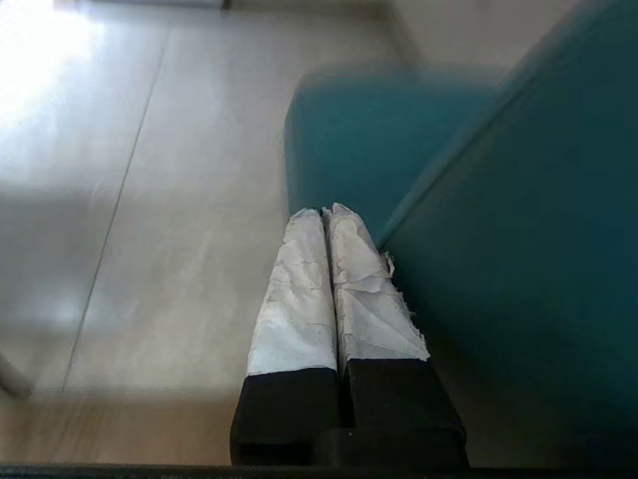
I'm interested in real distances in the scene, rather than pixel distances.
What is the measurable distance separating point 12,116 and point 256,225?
823 millimetres

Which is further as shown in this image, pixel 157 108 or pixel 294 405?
pixel 157 108

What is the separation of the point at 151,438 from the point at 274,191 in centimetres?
64.5

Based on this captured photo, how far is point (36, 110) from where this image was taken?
121.2 cm

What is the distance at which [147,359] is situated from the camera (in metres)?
0.78

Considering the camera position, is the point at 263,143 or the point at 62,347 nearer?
the point at 62,347

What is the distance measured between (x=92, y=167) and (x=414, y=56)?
1.19 metres

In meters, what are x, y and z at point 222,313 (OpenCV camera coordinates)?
(-0.197, 0.151, 0.870)

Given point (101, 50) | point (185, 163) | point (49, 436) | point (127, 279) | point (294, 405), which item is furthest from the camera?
point (101, 50)

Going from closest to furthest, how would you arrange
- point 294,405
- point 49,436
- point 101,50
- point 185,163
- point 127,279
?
1. point 294,405
2. point 49,436
3. point 127,279
4. point 185,163
5. point 101,50

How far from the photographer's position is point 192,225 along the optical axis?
1.01m

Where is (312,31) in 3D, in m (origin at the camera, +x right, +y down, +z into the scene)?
(-0.028, -0.835, 1.741)

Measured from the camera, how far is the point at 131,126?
1.22 m

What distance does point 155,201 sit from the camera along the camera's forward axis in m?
1.04

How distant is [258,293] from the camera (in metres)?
0.90

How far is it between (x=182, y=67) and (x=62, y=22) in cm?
57.5

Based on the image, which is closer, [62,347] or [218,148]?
[62,347]

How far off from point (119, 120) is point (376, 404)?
135.8 cm

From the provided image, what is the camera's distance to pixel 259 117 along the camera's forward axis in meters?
1.32

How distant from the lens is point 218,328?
846 mm

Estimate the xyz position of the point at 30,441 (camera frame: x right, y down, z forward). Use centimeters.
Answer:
(-47.1, 33.0, 65.8)

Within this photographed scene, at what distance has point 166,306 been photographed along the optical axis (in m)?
0.86

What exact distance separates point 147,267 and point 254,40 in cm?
110.4
